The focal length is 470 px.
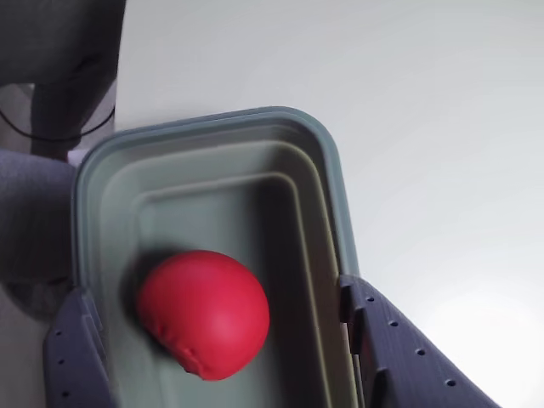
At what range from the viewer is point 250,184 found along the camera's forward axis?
0.836 feet

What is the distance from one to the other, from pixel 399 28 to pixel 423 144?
103mm

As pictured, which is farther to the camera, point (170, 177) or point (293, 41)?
point (293, 41)

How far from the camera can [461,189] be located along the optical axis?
11.02 inches

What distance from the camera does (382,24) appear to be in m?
0.331

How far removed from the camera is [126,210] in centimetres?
23.3

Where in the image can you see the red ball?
(204,314)

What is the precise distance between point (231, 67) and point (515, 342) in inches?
10.34

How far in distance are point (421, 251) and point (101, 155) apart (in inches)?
7.22

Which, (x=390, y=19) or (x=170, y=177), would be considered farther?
(x=390, y=19)

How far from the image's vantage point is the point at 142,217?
246 millimetres

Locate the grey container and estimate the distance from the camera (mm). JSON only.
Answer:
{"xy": [327, 167], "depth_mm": 206}

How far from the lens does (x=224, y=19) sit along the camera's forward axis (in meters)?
0.334

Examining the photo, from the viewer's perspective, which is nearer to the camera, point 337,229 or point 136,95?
point 337,229

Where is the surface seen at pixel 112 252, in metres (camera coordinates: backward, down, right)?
(-0.214, 0.026, -0.096)

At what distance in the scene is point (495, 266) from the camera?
0.857ft

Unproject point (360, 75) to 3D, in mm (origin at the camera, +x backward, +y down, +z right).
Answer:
(-312, -87, 38)

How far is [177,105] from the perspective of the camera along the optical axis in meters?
0.300

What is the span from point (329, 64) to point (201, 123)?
0.141 metres
